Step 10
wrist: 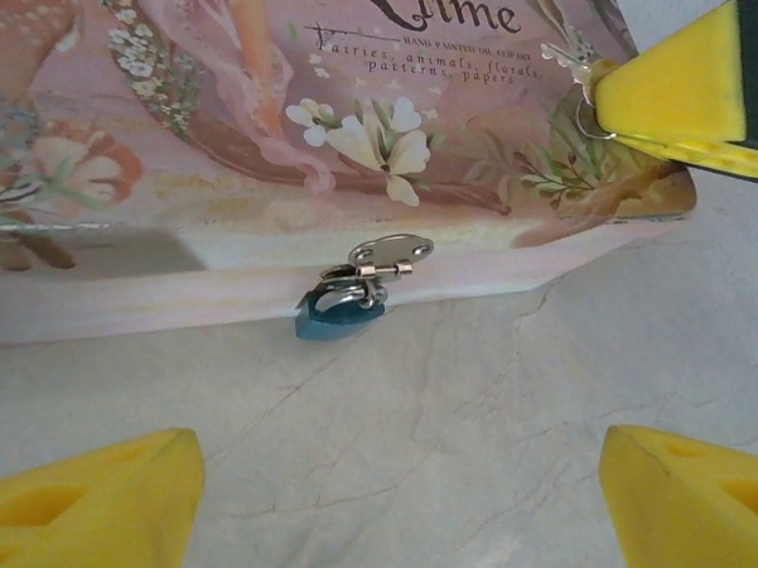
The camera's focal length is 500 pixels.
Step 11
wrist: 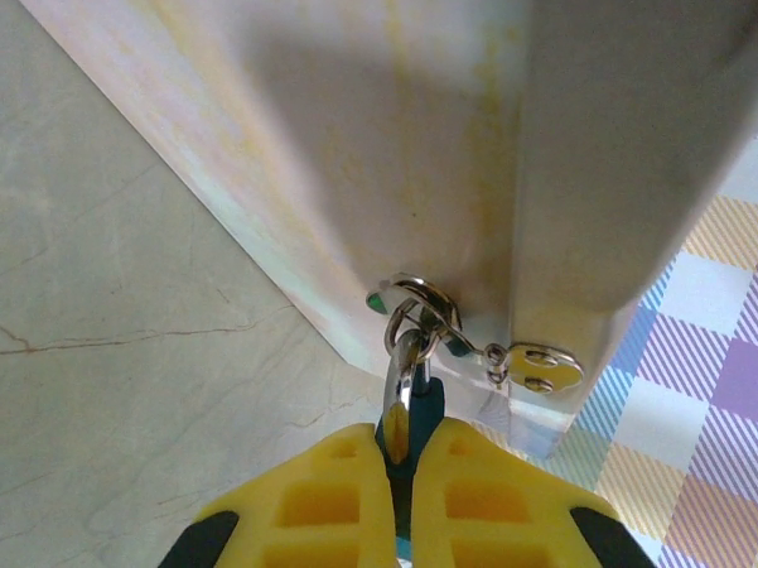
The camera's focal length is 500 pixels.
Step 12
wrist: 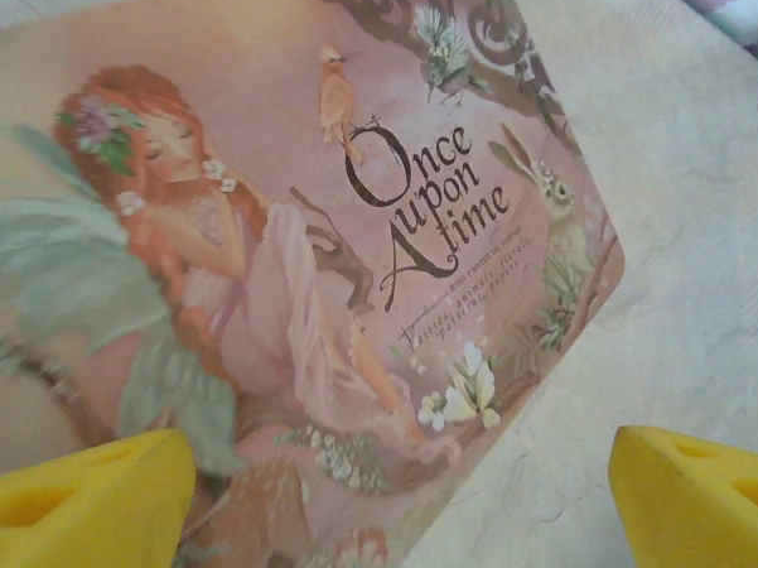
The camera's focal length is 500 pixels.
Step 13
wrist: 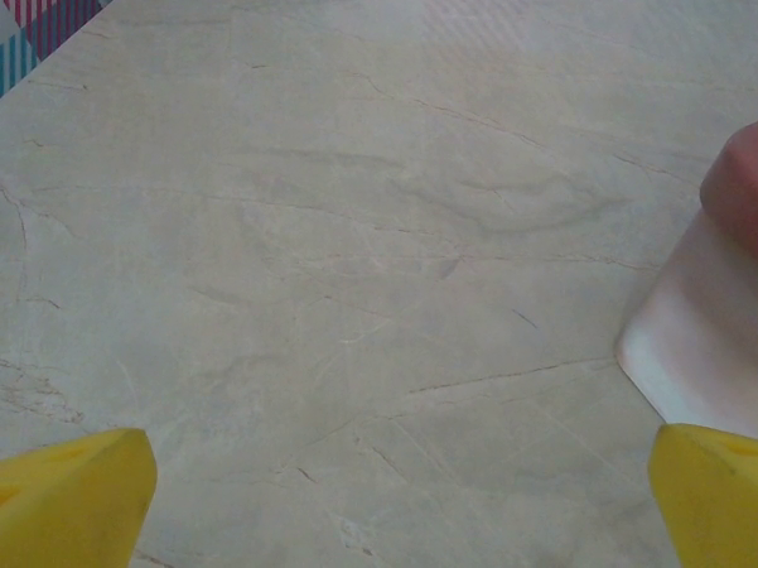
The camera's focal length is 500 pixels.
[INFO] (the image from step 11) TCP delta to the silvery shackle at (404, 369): right 0.001 meters / up 0.019 meters / forward 0.001 meters
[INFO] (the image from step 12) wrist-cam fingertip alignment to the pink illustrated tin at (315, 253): left 0.025 meters / up 0.011 meters
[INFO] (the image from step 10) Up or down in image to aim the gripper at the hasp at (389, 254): up
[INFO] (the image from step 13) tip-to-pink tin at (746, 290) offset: right 0.075 meters / up 0.021 meters / forward 0.025 meters
